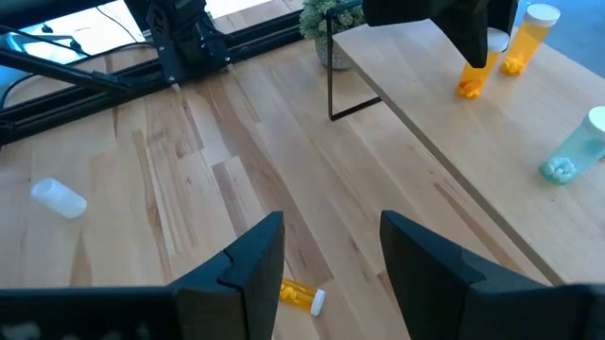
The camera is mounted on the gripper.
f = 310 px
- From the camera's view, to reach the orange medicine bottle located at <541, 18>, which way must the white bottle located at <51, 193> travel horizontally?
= right
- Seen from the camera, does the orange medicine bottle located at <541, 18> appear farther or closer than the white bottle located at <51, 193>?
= closer
